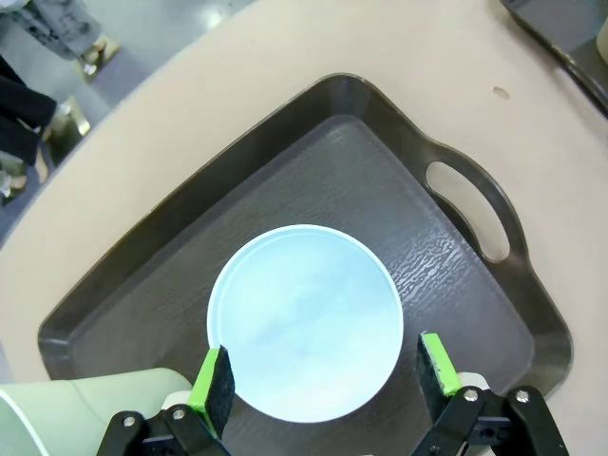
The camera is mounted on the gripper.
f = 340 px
Q1. Tell me the distance from the camera to the light blue bowl at column 304, row 318.
A1. 7 inches

Q2. What's the camera's distance to the surface at column 230, row 221?
A2. 10 inches

Q3. Estimate how far from the lens the surface at column 319, row 267 is.
A3. 8 inches

Q4. please estimate depth for the surface at column 86, row 433
A4. 5 inches

